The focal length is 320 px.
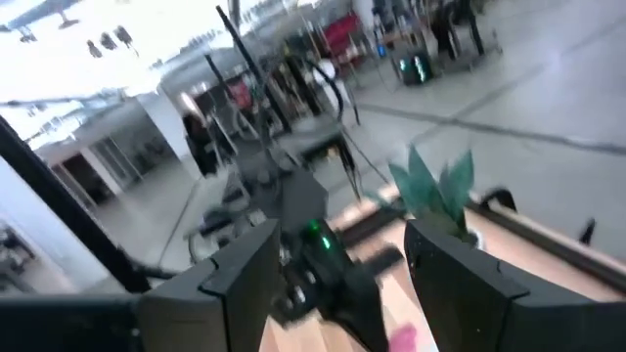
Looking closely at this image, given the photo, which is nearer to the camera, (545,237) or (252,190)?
(252,190)

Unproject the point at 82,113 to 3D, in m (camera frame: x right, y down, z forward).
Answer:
(-3.218, -0.900, 4.396)

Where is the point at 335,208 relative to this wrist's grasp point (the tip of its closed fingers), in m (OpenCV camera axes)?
(0.182, 0.251, 2.706)

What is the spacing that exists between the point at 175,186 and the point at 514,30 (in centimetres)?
611.3

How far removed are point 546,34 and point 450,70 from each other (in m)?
1.256

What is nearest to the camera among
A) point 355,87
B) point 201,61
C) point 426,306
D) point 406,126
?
point 426,306

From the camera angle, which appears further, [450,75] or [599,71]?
[450,75]

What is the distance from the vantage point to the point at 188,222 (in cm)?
413.4

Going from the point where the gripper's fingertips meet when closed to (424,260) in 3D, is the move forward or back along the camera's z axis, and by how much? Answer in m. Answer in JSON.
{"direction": "back", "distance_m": 0.021}

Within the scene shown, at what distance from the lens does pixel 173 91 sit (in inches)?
181.32

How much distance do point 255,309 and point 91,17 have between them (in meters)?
4.570

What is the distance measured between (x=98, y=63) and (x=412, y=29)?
457.3 cm

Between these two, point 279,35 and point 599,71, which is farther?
point 279,35

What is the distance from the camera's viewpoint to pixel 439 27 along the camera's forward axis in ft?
16.120

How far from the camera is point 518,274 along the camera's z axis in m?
0.066

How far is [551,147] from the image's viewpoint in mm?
2181

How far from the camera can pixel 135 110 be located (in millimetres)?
4873

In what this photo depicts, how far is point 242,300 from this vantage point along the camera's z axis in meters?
0.068

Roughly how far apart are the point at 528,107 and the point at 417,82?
2.596 m

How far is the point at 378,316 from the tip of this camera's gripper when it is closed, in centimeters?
27.1

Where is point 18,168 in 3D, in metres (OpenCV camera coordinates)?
(-0.543, -0.018, 0.580)

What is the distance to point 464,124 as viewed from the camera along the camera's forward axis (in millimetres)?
3163

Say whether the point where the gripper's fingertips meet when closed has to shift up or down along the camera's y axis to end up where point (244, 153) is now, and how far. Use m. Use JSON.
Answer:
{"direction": "up", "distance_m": 0.052}

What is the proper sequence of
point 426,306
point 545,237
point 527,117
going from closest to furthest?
point 426,306, point 545,237, point 527,117

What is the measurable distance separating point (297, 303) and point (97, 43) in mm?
4708

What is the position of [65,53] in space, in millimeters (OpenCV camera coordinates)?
(-2920, -1472, 3705)

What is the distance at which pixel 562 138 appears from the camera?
2217 millimetres
